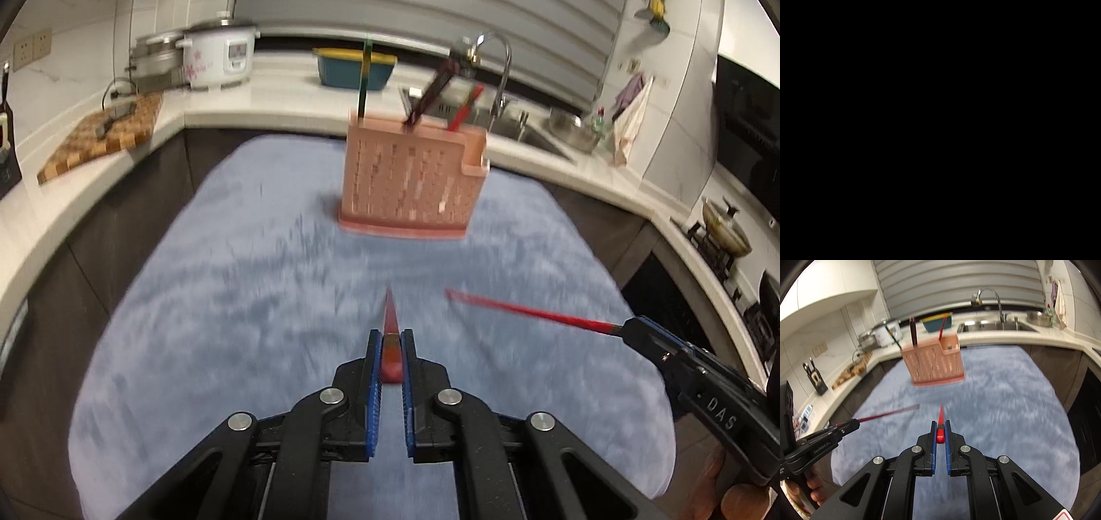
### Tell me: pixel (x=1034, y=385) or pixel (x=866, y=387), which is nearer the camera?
pixel (x=1034, y=385)

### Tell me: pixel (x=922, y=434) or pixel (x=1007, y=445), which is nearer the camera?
pixel (x=1007, y=445)

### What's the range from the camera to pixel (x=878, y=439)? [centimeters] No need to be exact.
29 centimetres

